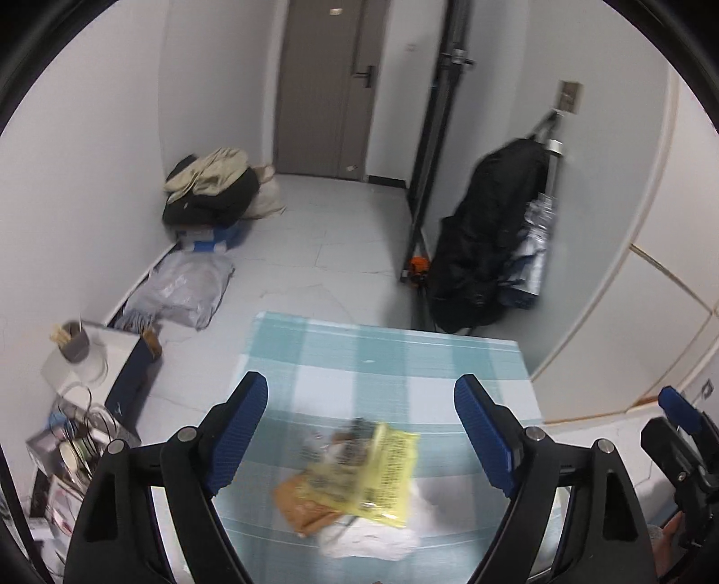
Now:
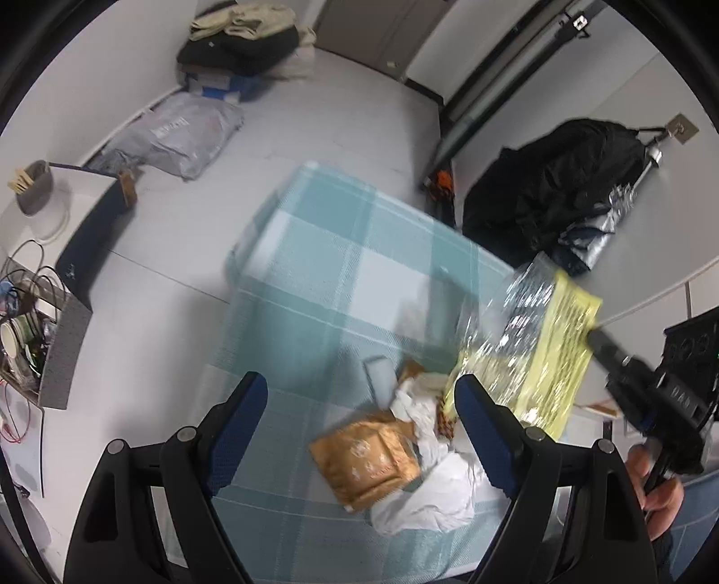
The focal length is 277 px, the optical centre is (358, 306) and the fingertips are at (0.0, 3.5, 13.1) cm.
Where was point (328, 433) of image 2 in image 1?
[284, 485]
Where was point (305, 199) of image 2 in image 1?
[256, 341]
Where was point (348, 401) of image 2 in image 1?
[296, 465]
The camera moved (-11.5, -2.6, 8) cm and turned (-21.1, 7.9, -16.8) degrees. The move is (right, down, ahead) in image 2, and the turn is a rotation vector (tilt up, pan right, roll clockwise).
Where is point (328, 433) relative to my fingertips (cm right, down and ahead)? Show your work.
Match in image 1: (284, 485)
Lens distortion: too large to triangulate
Estimated depth ≈ 15.7 cm
Right of the camera ≈ -1.9 cm
Down from the camera ≈ 7.8 cm
From the fingertips = (right, down, depth) - fingertips = (-1.9, 7.8, 15.7) - (0.0, 3.5, 13.1) = (-1.9, 4.3, 2.6) cm
Is that point where the fingertips would close? no
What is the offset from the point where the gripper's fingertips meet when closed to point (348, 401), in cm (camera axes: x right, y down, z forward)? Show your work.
Match in image 1: (296, 465)
Lens distortion: too large to triangulate
Estimated depth ≈ 17.0 cm
Right of the camera ≈ -0.7 cm
Down from the camera ≈ 6.1 cm
From the fingertips = (right, down, depth) - fingertips = (-0.7, 6.1, 17.0) - (0.0, 3.5, 13.1) = (-0.7, 2.6, 3.9) cm
Is that point where the fingertips would close? no
